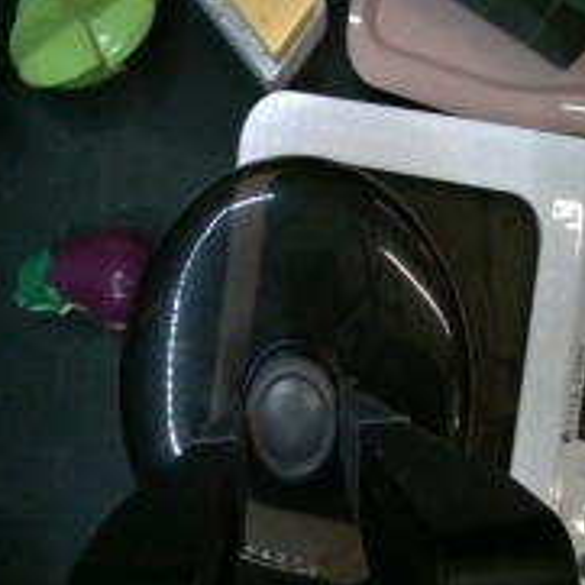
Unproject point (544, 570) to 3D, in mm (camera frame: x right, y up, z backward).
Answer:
(36, -30, -71)

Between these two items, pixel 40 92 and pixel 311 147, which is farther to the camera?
pixel 40 92

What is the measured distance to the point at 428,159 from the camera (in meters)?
0.211

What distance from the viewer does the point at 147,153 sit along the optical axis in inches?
10.04

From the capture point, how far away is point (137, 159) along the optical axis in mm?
255

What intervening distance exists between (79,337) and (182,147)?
0.090 m

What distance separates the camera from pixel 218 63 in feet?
0.829

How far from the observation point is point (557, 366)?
20.7cm

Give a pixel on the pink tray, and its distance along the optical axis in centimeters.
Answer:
(437,46), 24.2 centimeters

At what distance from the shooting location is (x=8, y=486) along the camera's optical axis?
0.847 ft

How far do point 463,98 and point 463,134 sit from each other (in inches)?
1.22

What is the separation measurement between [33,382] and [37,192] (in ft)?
0.243

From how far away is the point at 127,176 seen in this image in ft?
0.839

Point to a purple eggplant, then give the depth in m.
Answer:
(88, 276), 0.221 m

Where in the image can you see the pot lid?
(253,289)

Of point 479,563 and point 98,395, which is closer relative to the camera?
point 479,563

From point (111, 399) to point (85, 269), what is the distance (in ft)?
0.189

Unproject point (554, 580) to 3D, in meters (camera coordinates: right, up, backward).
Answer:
(0.037, -0.031, -0.070)

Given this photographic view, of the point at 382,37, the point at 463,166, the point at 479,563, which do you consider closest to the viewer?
the point at 479,563

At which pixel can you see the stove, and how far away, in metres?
(531, 289), 0.209 metres

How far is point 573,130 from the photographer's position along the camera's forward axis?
0.230 m
